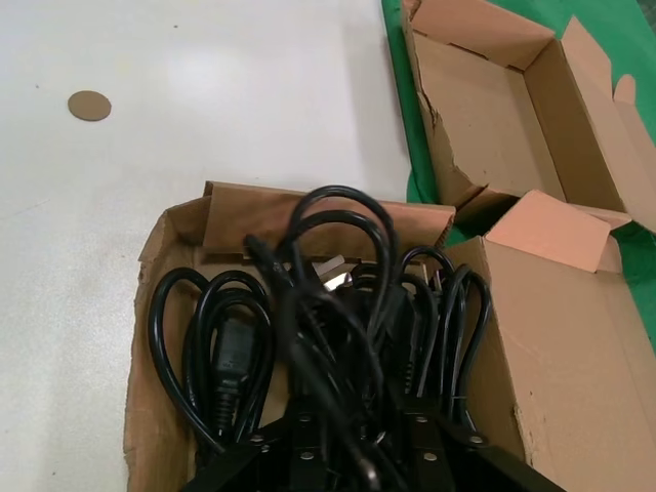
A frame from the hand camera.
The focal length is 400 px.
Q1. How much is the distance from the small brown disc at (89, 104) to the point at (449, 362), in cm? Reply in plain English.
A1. Somewhere around 30.3 centimetres.

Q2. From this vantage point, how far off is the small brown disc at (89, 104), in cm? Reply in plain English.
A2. Estimated at 28.1 centimetres.

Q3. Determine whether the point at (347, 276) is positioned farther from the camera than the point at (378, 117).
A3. no

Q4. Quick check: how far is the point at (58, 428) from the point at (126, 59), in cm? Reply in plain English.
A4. It comes to 26.0 centimetres.

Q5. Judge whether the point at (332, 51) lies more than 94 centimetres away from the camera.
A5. no

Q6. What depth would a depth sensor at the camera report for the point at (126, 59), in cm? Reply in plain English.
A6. Maybe 30.6 centimetres.

